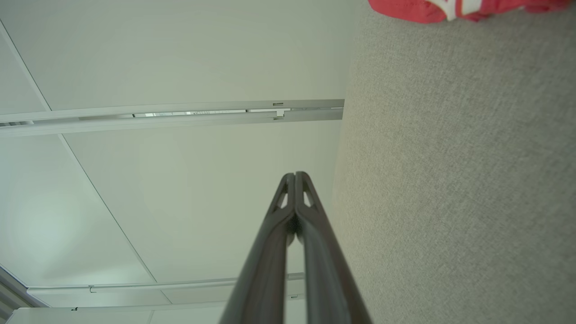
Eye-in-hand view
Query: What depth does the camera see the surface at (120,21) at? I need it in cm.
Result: around 58.2 cm
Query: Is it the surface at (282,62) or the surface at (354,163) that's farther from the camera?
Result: the surface at (282,62)
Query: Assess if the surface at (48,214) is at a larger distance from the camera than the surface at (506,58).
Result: yes
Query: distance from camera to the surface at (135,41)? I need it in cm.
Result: around 60.9 cm
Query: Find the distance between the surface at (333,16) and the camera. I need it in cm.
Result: around 61.7 cm
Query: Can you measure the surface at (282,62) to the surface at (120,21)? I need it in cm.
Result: around 45.5 cm
